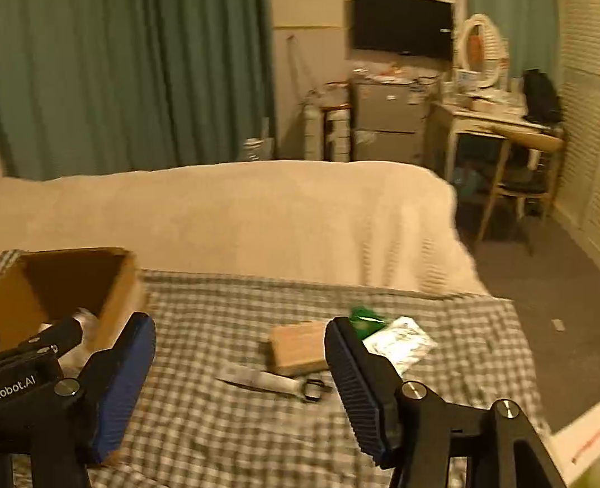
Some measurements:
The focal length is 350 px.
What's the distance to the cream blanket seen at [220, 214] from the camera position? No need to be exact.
0.7 m
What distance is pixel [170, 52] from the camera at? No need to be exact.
1.9 m
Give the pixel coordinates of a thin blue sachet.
I don't see a thin blue sachet.
